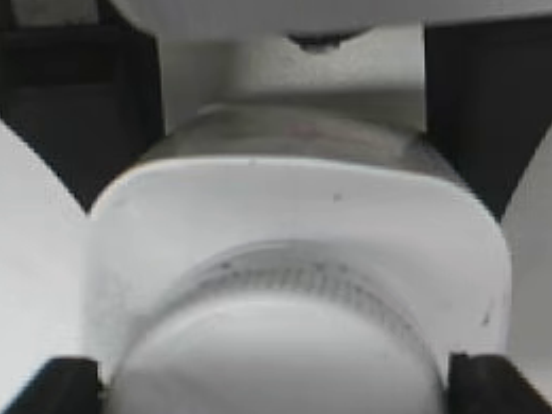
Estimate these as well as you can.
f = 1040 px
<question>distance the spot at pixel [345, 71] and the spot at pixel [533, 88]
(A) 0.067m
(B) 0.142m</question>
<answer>A</answer>
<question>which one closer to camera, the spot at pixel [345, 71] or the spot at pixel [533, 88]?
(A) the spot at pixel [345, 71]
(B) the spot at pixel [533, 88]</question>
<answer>B</answer>
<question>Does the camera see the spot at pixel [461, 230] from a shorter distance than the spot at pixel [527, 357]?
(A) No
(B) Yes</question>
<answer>B</answer>
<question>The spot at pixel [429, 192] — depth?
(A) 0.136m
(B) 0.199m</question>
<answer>A</answer>
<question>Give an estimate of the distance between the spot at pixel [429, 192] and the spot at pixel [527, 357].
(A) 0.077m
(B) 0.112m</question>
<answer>B</answer>
